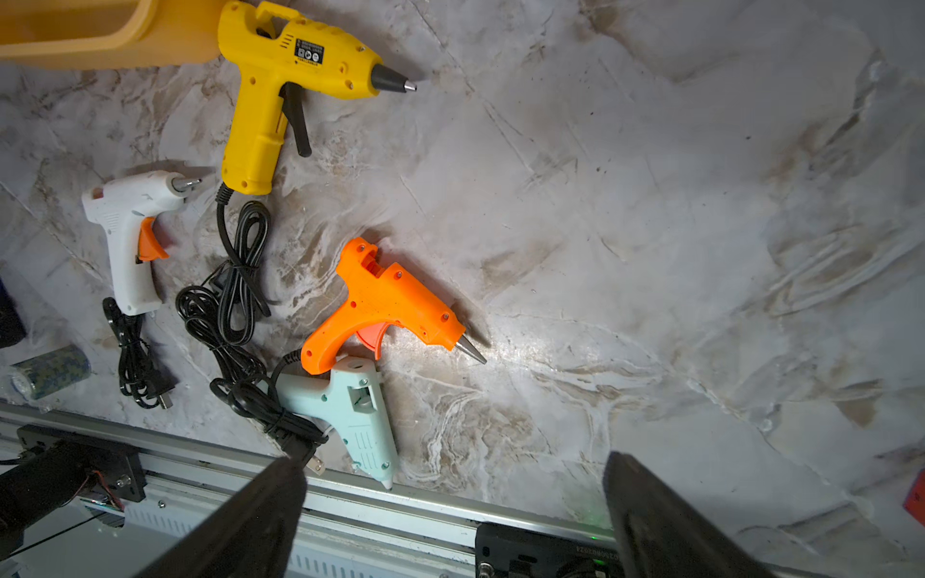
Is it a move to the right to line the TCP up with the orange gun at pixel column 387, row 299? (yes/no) no
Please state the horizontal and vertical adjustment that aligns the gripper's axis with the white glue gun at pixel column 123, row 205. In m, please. Aligning the claw with the white glue gun at pixel column 123, row 205 in the gripper frame takes 0.277 metres left and 0.024 metres up.
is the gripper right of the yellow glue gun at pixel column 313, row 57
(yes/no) yes
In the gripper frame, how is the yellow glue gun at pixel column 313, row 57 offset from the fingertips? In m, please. You'd move 0.088 metres left, 0.116 metres up and 0.169 metres forward.
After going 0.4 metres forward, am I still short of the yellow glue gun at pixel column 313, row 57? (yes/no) no
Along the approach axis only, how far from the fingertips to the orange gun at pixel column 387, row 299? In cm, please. Roughly 13.8 centimetres ahead of the tips.
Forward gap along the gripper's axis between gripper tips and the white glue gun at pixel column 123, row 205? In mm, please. Approximately 202 millimetres.
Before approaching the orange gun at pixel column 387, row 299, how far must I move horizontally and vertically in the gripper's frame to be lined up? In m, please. The alignment correction needed for the orange gun at pixel column 387, row 299 in the gripper frame is 0.050 metres left and 0.021 metres down.
